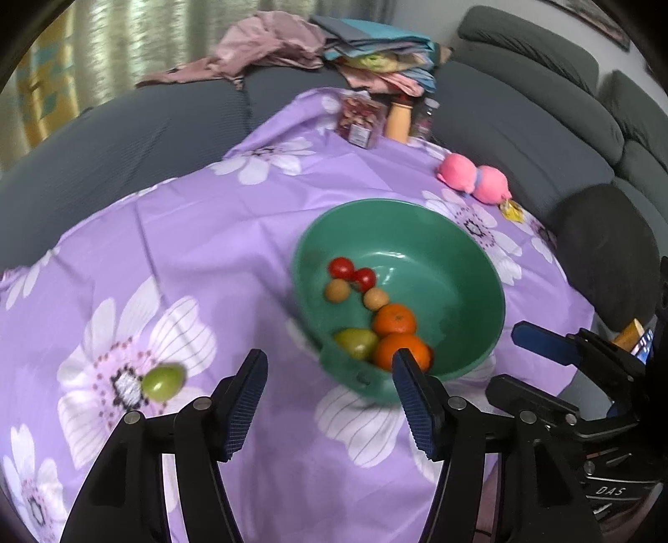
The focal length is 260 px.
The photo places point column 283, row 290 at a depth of 0.279 m.
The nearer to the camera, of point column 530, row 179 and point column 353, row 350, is point column 353, row 350.
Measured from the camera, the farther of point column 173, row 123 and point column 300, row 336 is point column 173, row 123.
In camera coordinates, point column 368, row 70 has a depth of 0.507 m.
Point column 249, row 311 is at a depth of 0.235 m.
